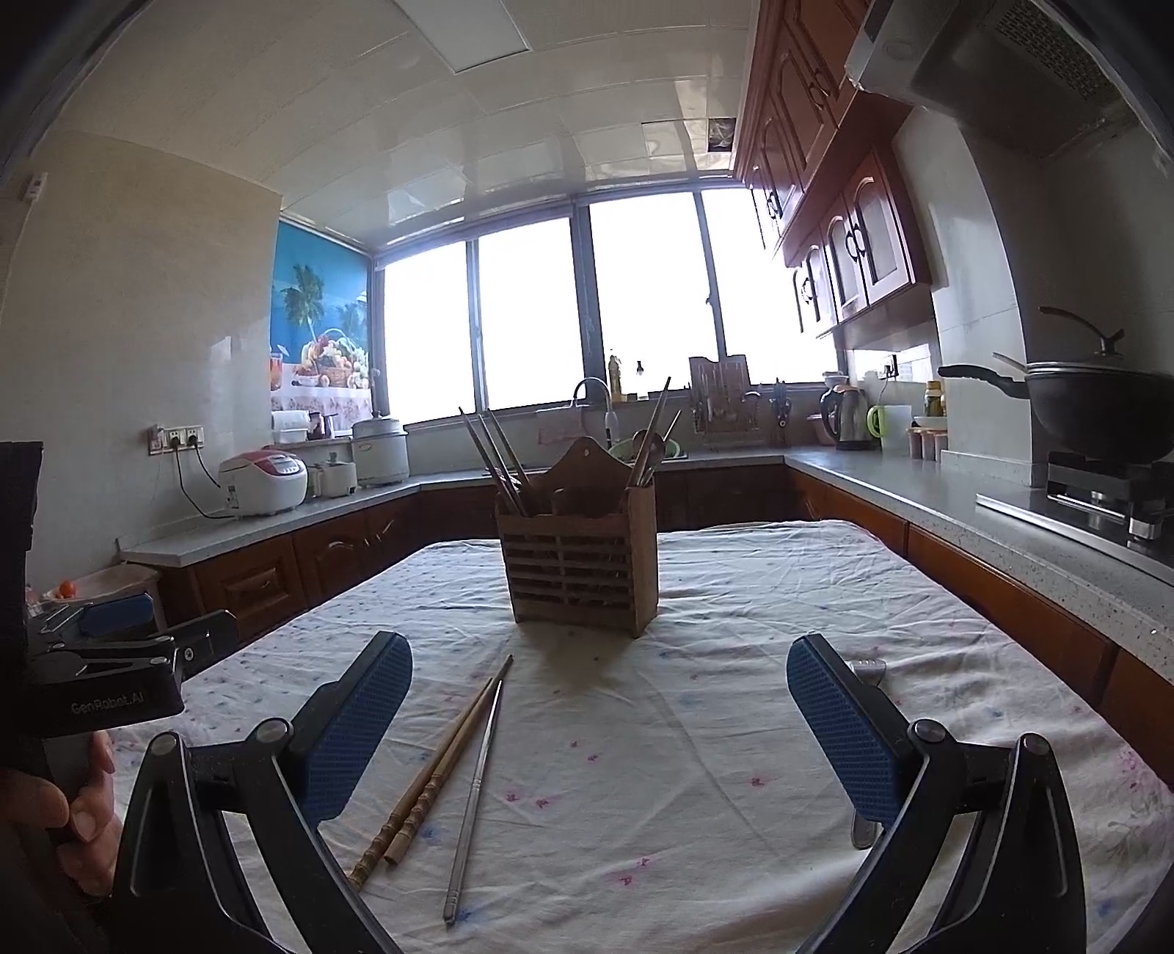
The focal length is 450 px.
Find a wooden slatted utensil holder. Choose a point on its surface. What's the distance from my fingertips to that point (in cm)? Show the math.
Where the fingertips would meet: pixel (600, 628), depth ≈ 12.9 cm
Wooden slatted utensil holder: pixel (585, 568), depth ≈ 42.2 cm
Ahead = object depth − fingertip depth = 42.2 − 12.9 = 29.3 cm
Right of the fingertips ≈ -1.2 cm
Down from the fingertips ≈ 2.4 cm
Distance = √(ahead² + right² + down²) = √(29.3² + (-1.2)² + 2.4²) = 29.4 cm
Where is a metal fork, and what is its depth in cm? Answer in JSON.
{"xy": [862, 842], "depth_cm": 13.8}
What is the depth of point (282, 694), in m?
0.307
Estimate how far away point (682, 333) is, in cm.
220.5
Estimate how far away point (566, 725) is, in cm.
28.1
